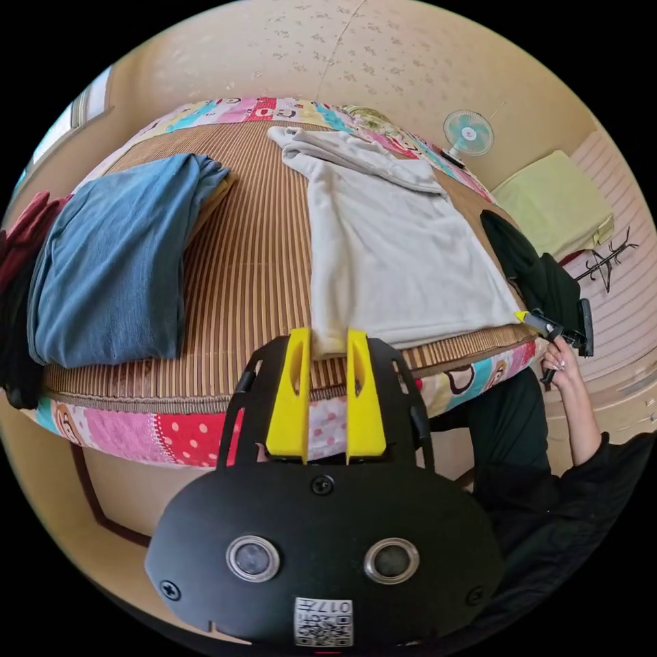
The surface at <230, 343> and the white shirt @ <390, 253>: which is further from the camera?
the white shirt @ <390, 253>

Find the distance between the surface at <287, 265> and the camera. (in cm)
20.3 cm

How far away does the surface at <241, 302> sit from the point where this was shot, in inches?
6.9 in

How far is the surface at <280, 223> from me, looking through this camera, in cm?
22.2 cm

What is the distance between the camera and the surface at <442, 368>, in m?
0.211 m

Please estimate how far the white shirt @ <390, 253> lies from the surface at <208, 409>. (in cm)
28.1 cm

